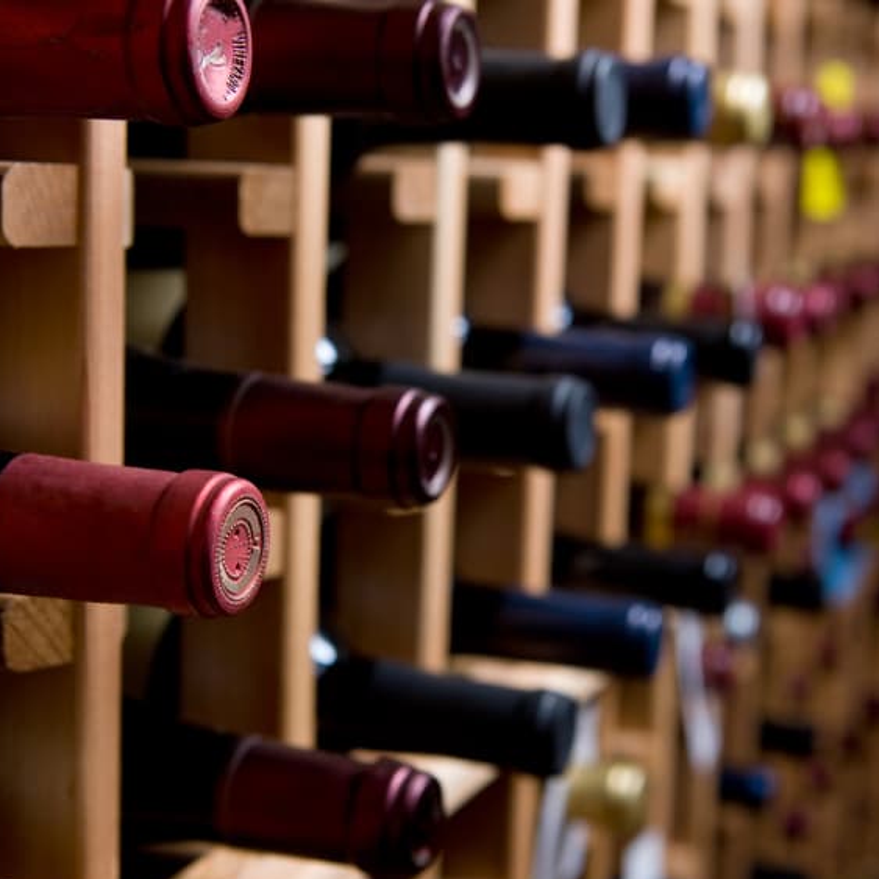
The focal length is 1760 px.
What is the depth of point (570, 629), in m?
0.724
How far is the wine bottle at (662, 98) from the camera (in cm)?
69.4
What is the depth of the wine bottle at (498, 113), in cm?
58.1
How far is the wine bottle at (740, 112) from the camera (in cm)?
90.9
